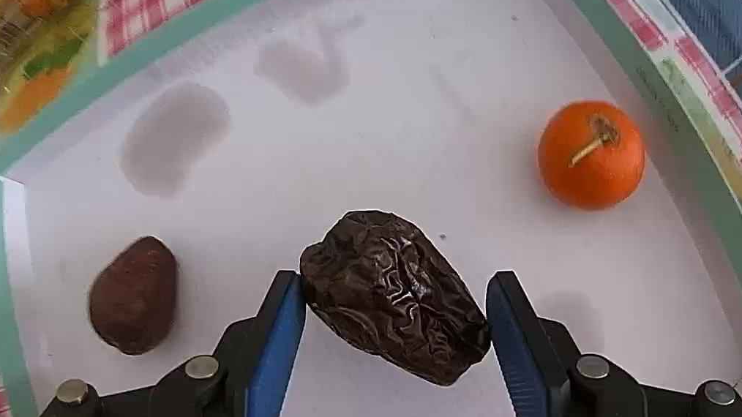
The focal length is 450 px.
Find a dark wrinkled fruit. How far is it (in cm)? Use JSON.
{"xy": [375, 279], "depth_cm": 10.6}
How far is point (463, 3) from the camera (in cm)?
18.1
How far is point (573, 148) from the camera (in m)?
0.127
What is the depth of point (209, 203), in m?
0.170
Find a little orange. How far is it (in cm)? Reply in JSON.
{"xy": [590, 154], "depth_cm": 12.4}
